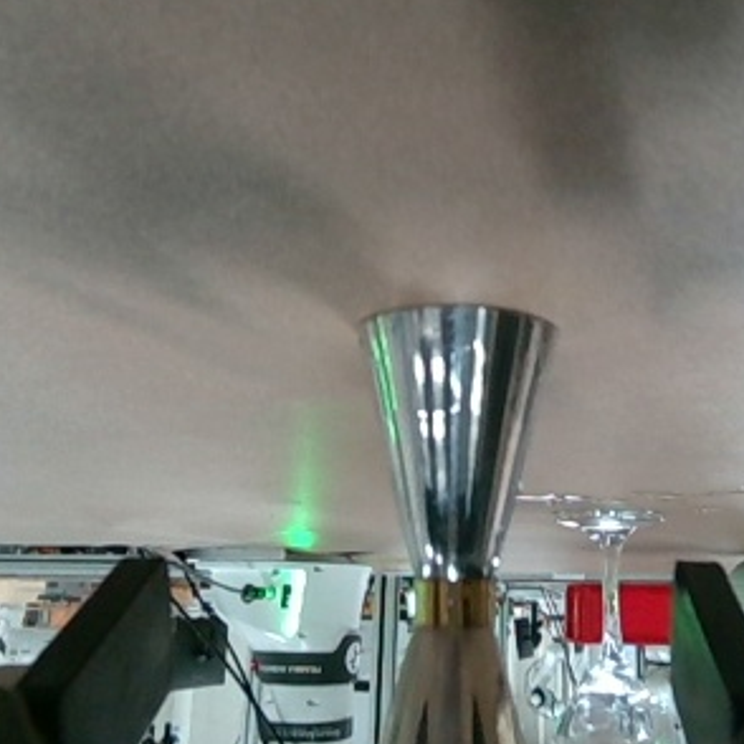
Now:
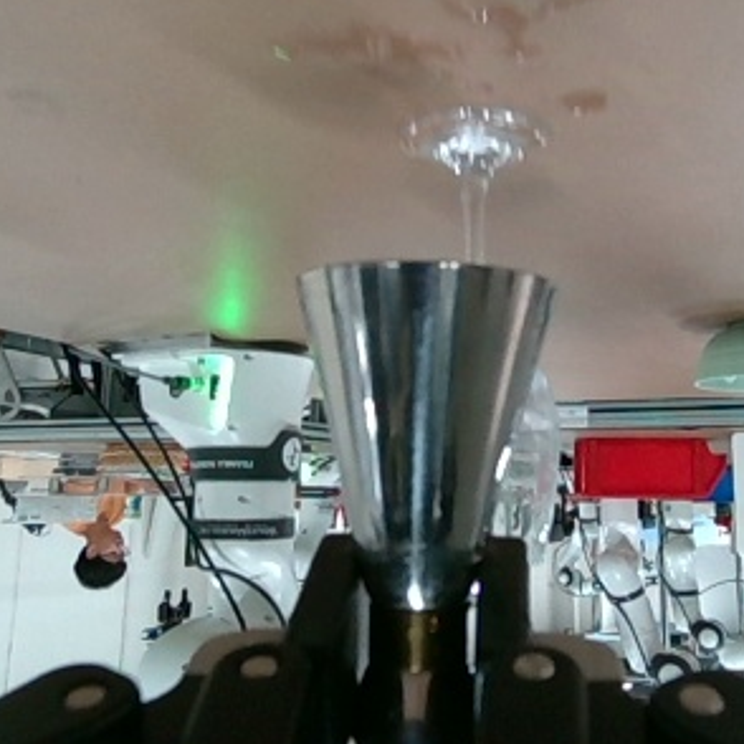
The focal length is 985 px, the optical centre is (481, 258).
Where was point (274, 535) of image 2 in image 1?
[338, 736]
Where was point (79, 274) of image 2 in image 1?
[212, 536]
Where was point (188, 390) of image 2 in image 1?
[261, 599]
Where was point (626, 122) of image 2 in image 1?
[726, 514]
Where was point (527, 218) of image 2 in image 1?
hidden
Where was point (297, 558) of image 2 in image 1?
out of view
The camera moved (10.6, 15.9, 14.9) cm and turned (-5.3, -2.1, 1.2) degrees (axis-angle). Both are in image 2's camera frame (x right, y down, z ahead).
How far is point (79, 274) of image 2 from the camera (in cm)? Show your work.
In image 1: (212, 536)
Lens distortion: small
Corrected for the turn = (212, 536) rotated by (5.3, 2.1, -1.2) degrees = (261, 443)
Disparity in x = 261 - 79 = 182 px
Pixels from centre = 261 - 481 = -220 px
Depth = (focal length × move right - pixels from centre × move ahead) / disparity = (985 × 10.6 - (-220) × 14.9) / 182 = (10441 - (-3278)) / 182 = 13719 / 182 = 75.4 cm
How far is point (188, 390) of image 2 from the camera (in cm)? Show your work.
In image 1: (261, 599)
Lens distortion: small
Corrected for the turn = (261, 599) rotated by (5.3, 2.1, -1.2) degrees = (310, 502)
Disparity in x = 310 - 188 = 122 px
Pixels from centre = 310 - 481 = -171 px
Depth = (focal length × move right - pixels from centre × move ahead) / disparity = (985 × 10.6 - (-171) × 14.9) / 122 = (10441 - (-2547.9)) / 122 = 12988.9 / 122 = 106.5 cm
